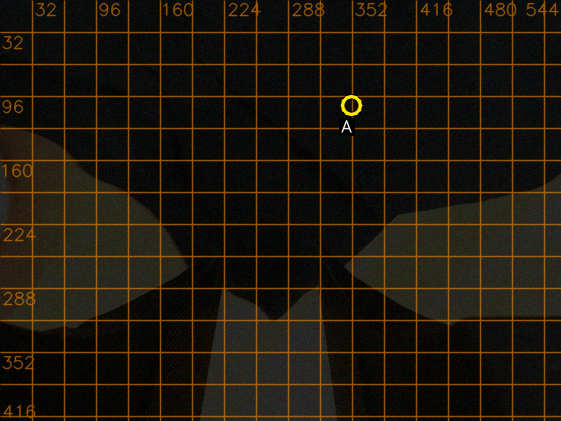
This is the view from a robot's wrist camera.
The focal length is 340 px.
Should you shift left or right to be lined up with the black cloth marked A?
Right.
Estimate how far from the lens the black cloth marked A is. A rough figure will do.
Roughly 16 centimeters.
